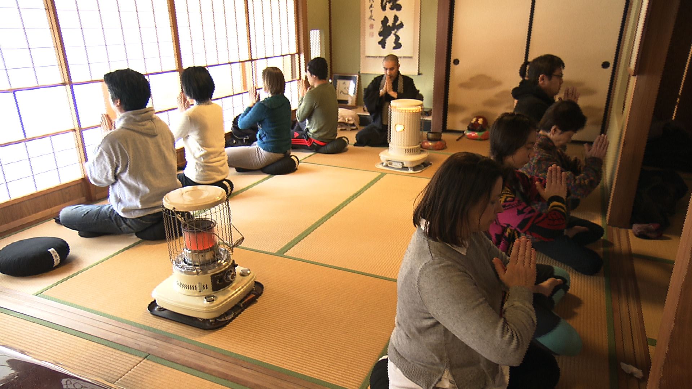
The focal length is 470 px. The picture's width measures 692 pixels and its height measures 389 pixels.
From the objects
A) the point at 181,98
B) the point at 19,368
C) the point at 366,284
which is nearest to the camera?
the point at 19,368

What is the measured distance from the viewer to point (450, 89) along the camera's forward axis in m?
6.02

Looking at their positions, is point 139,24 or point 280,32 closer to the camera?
point 139,24

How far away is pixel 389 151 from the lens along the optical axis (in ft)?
15.3

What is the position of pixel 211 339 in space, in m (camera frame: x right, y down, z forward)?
(-0.61, 0.66, 2.13)

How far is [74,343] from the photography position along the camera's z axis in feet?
6.84

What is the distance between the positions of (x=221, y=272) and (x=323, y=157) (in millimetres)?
2964

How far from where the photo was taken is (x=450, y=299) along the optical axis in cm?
117

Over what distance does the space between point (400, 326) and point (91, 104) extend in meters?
3.53

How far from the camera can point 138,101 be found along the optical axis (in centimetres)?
282

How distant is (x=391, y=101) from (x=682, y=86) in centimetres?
274

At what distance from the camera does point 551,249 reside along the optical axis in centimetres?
279

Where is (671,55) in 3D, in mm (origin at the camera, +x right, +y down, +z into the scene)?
(3046, -1305, 4371)

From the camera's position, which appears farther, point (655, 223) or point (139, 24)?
point (139, 24)

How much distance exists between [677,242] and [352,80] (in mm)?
5359

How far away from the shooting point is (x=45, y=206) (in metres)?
3.53

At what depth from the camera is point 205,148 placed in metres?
3.77

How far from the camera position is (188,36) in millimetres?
4715

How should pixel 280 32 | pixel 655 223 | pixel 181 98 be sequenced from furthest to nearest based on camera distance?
pixel 280 32 > pixel 181 98 > pixel 655 223

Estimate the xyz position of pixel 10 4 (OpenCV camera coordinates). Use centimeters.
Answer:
(-225, -127, 312)

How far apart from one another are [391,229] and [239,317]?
1.31 metres

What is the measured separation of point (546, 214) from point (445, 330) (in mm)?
1224

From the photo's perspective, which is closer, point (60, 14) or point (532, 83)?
point (60, 14)
